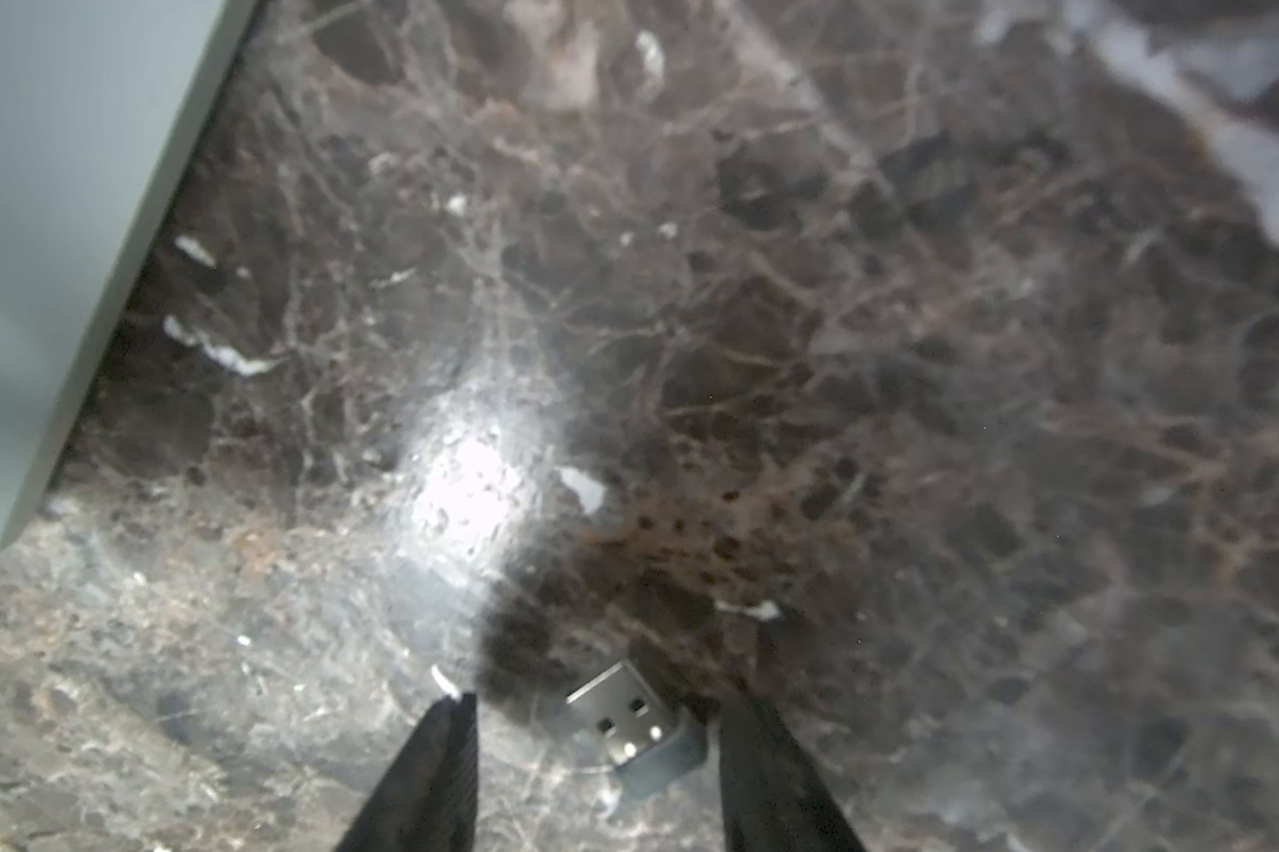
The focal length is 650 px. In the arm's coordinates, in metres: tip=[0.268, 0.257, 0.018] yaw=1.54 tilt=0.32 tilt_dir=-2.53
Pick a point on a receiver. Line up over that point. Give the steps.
Receiver: at (626, 725)
Spot straight below the gripper: (601, 697)
Error right in the image ~ 0.004 m
Error up in the image ~ -0.004 m
Image right, in the arm's axes = (cos(yaw), sin(yaw)) = (cos(1.54), sin(1.54)) = (0.031, 1.000)
Image up, in the arm's axes = (-sin(yaw), cos(yaw)) = (-1.000, 0.031)
Move = error right * image right + error up * image up = 0.004 * (0.031, 1.000) + (-0.004) * (-1.000, 0.031) = (0.004, 0.004) m
New position = tip + move = (0.268, 0.257) + (0.004, 0.004) = (0.272, 0.261) m
Length of the move = sqrt(0.004**2 + 0.004**2) = 0.006 m
Lined up before the move (within 0.02 m)? 0.006 < 0.02, so yes
